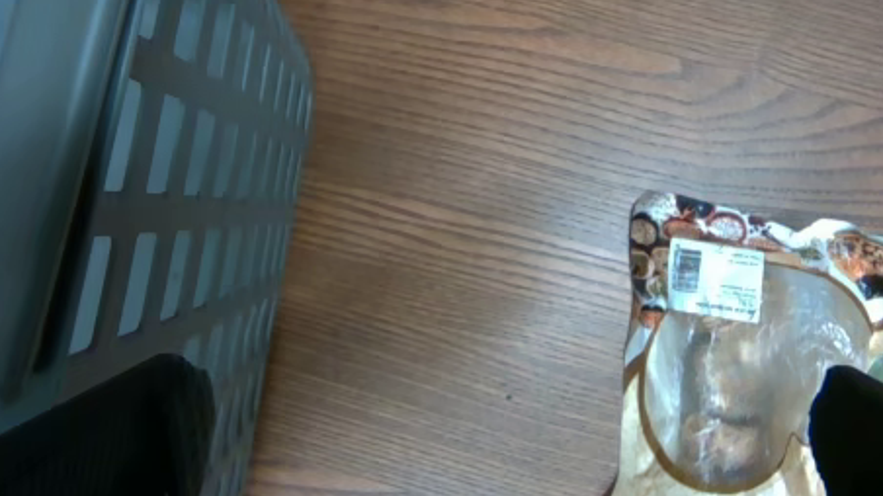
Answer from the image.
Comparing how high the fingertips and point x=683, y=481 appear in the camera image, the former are higher.
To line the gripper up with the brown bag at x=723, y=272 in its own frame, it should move 11.6 centimetres to the right and 12.6 centimetres down.
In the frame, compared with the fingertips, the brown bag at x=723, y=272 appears higher.
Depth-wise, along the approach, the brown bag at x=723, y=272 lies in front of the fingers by 21.0 centimetres.
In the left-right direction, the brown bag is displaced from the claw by 11.6 centimetres to the right.
